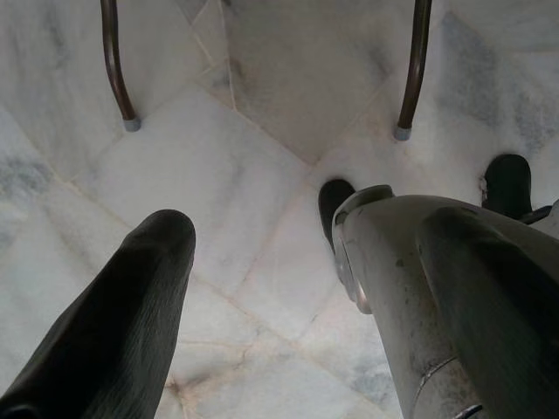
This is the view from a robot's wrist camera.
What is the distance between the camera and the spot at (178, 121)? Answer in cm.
The image puts the spot at (178, 121) at a depth of 57.0 cm.
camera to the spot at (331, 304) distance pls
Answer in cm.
The depth of the spot at (331, 304) is 58.9 cm.
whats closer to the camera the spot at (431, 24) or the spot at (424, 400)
Measured from the camera, the closer of the spot at (431, 24) and the spot at (424, 400) is the spot at (424, 400).
